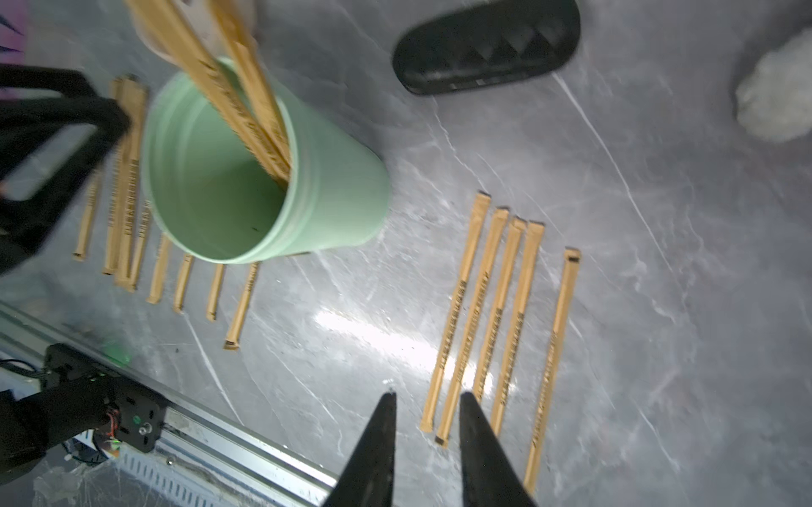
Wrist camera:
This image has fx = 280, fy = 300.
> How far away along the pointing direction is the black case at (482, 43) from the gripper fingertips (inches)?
8.9 inches
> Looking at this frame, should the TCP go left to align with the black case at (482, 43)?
no
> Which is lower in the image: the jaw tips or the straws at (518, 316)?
the jaw tips
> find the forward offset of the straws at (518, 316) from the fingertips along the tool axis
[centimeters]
16.1 centimeters
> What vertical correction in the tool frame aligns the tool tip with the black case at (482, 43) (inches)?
up 4.9 inches
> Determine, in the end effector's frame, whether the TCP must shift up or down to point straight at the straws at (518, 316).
down
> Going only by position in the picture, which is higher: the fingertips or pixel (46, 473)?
the fingertips
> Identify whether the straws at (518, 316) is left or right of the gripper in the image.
right
